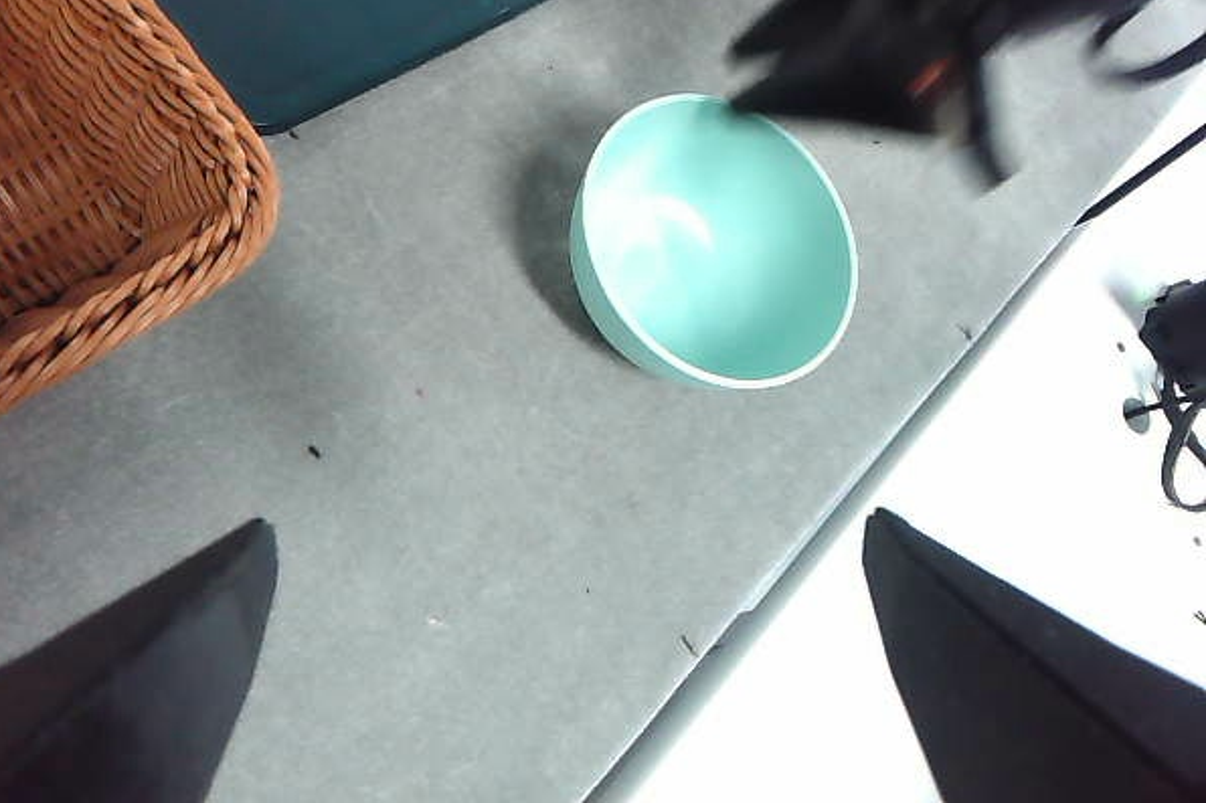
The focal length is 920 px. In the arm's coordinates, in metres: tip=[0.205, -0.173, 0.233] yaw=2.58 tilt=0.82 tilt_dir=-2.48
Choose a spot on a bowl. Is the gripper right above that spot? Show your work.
Bowl: pixel (715, 237)
Spot straight below the gripper: (364, 645)
Offset right in the image ~ 0.139 m
Offset up in the image ~ 0.173 m
Image right, in the arm's axes = (cos(yaw), sin(yaw)) = (cos(2.58), sin(2.58)) = (-0.846, 0.533)
Image up, in the arm's axes = (-sin(yaw), cos(yaw)) = (-0.533, -0.846)
Move = offset right * image right + offset up * image up = 0.139 * (-0.846, 0.533) + 0.173 * (-0.533, -0.846) = (-0.210, -0.072) m
New position = tip + move = (0.205, -0.173) + (-0.210, -0.072) = (-0.005, -0.245) m
Distance to move = sqrt((-0.210)**2 + (-0.072)**2) = 0.222 m
Lined up (within 0.02 m)? 0.222 >= 0.02, so no
